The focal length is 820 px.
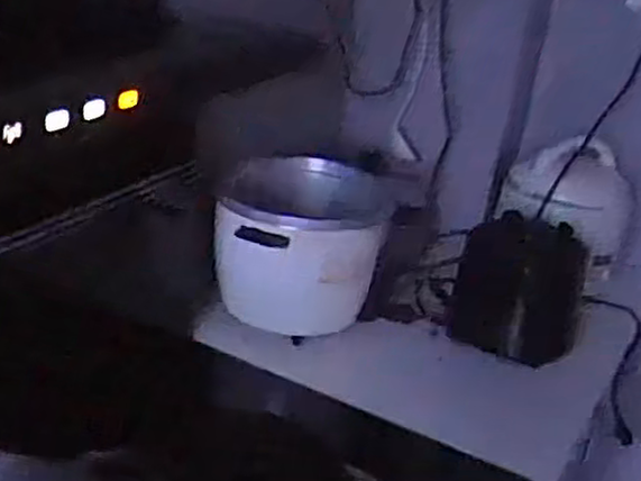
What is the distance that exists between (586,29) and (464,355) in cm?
66.3

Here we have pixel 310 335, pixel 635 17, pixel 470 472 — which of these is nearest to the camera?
pixel 470 472

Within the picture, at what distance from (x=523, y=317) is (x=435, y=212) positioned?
31.1 cm

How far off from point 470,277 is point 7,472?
0.839 m

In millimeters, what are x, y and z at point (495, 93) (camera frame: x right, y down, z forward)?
(294, -247, 1475)

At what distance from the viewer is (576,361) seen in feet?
4.101

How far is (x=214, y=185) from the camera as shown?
3.977 feet

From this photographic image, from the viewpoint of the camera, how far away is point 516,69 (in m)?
1.455

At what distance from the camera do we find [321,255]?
122.4 cm

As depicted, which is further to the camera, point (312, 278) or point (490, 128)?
point (490, 128)

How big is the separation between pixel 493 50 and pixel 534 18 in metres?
0.082

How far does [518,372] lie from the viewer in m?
1.251

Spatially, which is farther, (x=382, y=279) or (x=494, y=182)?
(x=494, y=182)

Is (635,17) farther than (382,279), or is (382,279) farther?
(635,17)

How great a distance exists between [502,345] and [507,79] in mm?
471

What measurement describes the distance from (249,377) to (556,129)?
30.23 inches

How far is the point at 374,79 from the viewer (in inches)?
60.55

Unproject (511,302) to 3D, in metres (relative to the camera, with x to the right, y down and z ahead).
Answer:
(0.285, 0.096, 1.284)

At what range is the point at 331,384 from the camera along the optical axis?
119.8cm

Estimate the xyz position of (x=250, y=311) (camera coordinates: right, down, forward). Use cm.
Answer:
(-10.4, 10.6, 121.5)

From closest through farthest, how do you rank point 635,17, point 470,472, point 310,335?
point 470,472 < point 310,335 < point 635,17

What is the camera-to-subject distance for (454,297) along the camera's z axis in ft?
4.305

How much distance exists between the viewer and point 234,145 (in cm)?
118.7
